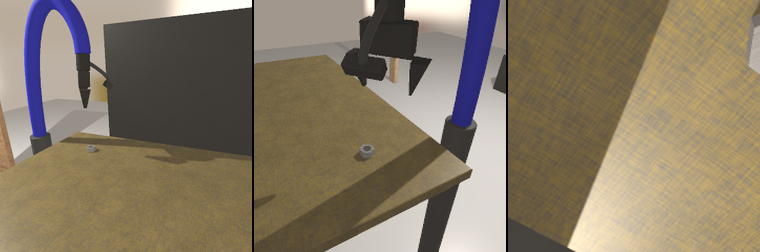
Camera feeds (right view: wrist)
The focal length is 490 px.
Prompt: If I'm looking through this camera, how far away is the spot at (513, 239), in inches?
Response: 15.6 in.

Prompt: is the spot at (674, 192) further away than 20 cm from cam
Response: Yes.

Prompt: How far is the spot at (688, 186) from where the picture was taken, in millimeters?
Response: 289 mm.

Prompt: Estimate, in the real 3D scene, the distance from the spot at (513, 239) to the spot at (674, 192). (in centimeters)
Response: 16.6 cm.

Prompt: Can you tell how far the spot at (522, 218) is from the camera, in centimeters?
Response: 31.6 cm.

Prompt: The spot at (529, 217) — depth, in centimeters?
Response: 31.5 cm.

